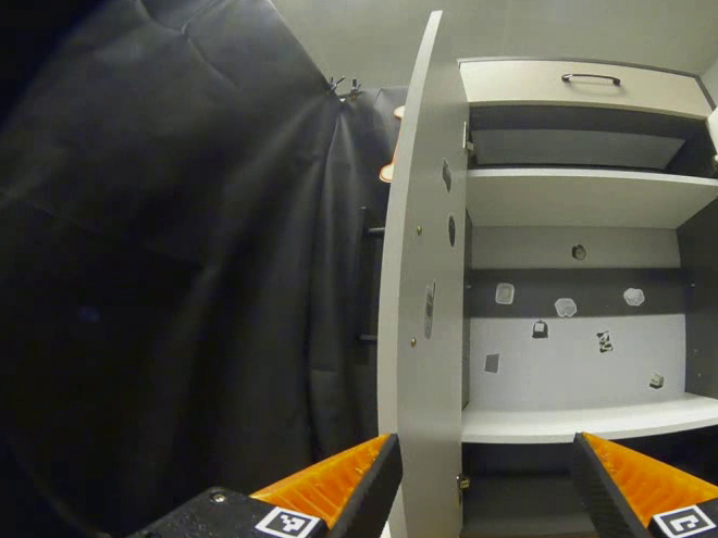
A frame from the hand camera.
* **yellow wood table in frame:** false
